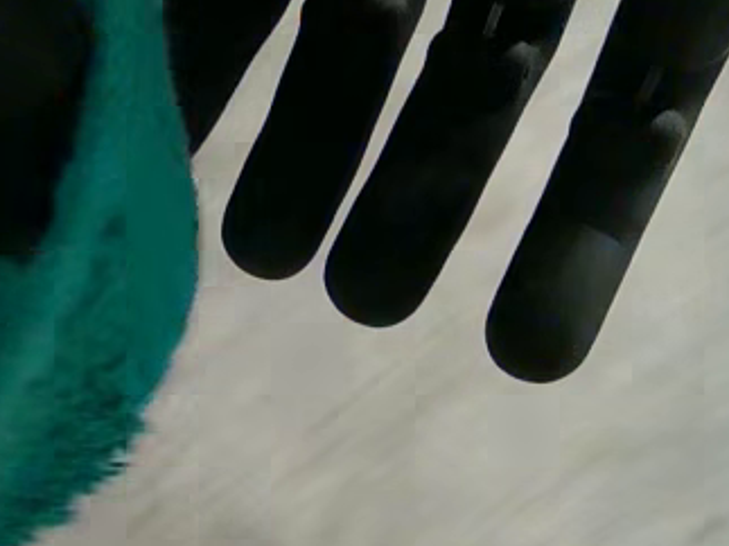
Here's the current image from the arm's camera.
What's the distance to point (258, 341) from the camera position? 25.4 in.
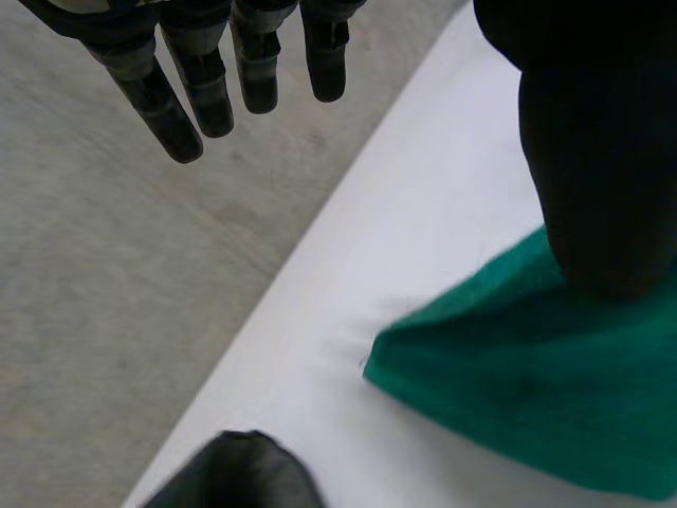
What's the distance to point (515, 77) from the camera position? 16.9 in.
